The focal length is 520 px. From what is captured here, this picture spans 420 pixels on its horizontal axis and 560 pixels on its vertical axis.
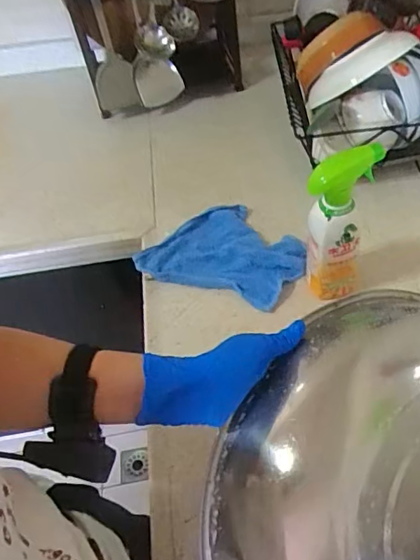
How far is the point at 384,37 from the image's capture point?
30.01 inches

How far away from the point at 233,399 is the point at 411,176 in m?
0.62

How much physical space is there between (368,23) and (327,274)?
40.5 cm

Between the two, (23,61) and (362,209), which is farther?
(23,61)

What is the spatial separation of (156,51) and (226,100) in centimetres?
16.1

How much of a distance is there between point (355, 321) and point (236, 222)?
1.277 feet

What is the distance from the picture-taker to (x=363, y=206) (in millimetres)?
843

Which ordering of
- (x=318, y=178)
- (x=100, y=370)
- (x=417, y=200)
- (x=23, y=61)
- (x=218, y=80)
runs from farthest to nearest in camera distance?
(x=23, y=61) → (x=218, y=80) → (x=417, y=200) → (x=318, y=178) → (x=100, y=370)

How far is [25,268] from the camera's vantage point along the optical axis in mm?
911

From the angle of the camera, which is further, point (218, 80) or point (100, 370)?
point (218, 80)

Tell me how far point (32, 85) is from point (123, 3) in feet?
1.19

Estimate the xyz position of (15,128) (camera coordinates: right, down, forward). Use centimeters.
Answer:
(-40.9, -32.1, 116.3)

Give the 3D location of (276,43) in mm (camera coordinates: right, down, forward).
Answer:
(127, -442, 978)

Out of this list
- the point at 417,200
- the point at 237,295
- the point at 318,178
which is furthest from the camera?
the point at 417,200

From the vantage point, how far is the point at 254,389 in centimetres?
45.5

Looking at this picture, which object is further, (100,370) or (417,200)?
(417,200)

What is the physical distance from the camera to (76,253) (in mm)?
875

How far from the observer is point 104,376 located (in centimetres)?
43.6

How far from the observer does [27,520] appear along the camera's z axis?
375 millimetres

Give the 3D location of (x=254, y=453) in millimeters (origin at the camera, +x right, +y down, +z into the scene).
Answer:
(42, 159, 466)

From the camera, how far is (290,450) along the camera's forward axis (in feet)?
1.51

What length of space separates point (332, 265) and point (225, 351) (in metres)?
0.29

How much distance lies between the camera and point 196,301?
0.77 meters
